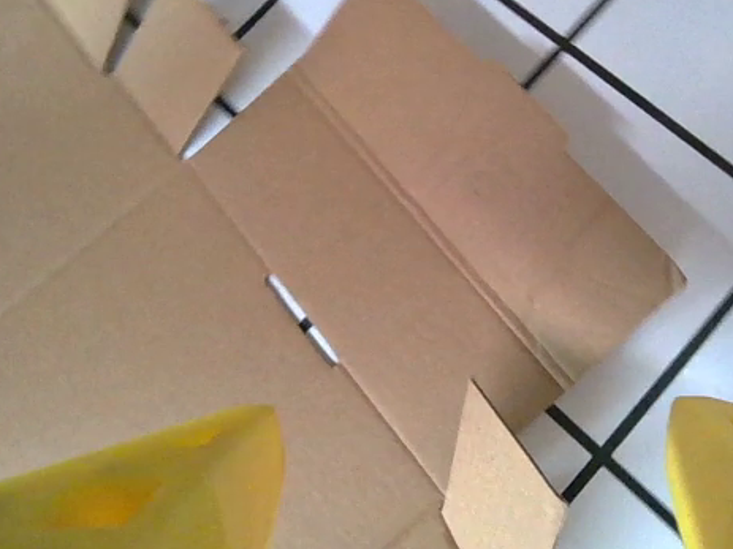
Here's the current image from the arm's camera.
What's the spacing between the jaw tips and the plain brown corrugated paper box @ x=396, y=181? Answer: 138 millimeters
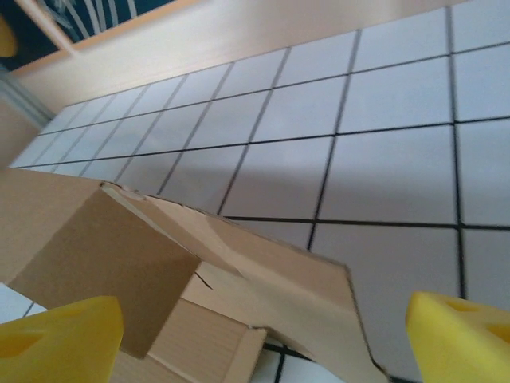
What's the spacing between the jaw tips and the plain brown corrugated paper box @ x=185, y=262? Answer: 53 millimeters
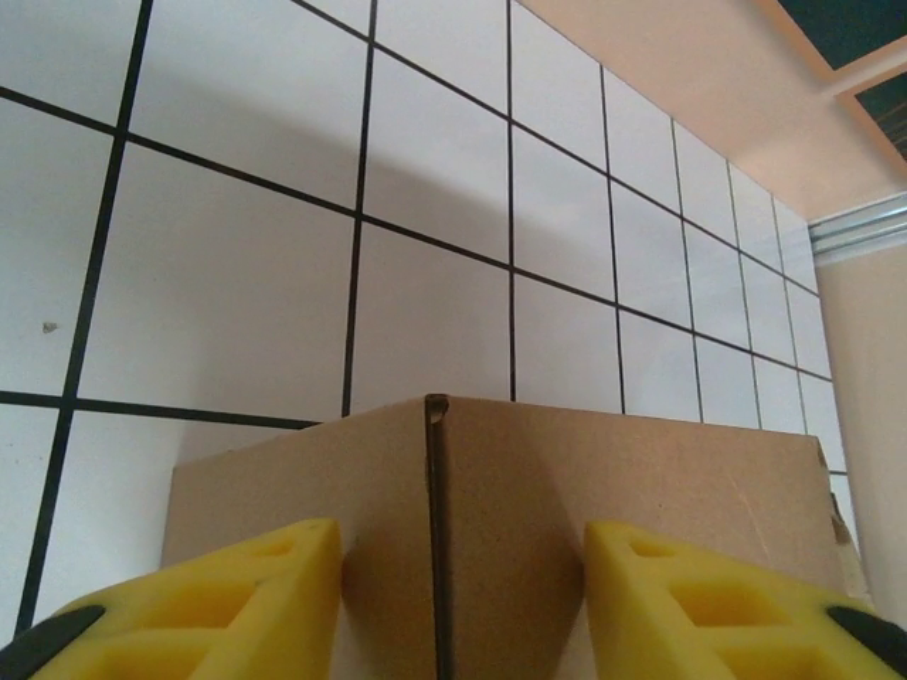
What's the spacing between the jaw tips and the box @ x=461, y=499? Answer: 18 millimeters
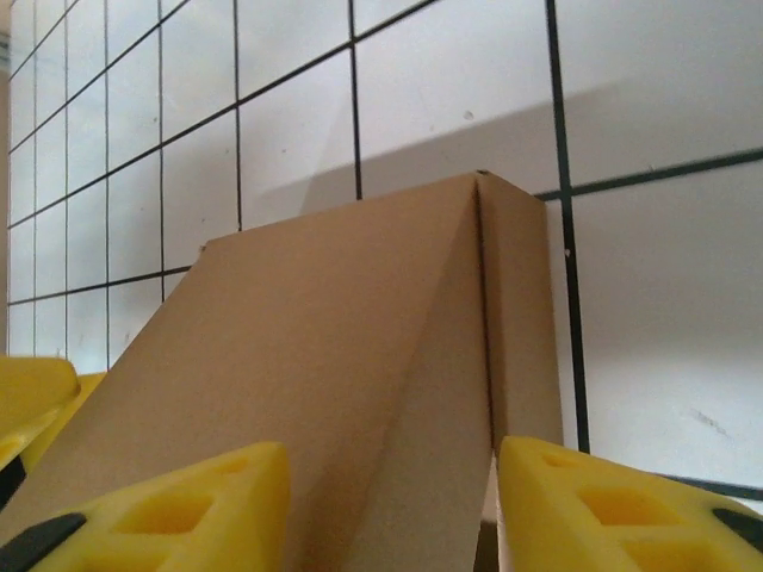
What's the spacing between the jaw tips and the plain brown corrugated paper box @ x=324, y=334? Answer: 49 millimeters
